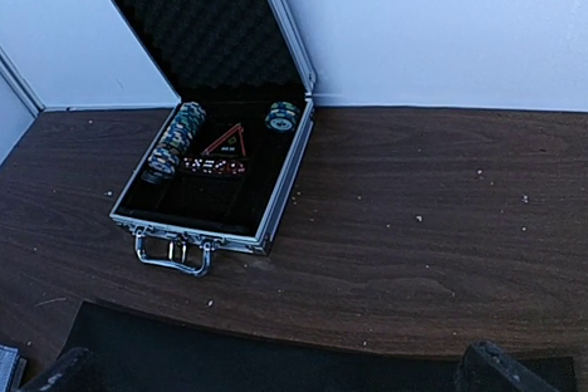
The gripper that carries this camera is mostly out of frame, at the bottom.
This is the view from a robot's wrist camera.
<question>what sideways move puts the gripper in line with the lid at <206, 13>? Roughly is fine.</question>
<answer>left: 8 cm</answer>
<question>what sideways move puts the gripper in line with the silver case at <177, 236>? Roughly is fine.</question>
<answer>left: 11 cm</answer>
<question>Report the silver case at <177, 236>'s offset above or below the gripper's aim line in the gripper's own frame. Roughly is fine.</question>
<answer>down: 18 cm</answer>
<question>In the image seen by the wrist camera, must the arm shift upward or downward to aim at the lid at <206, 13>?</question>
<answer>up</answer>
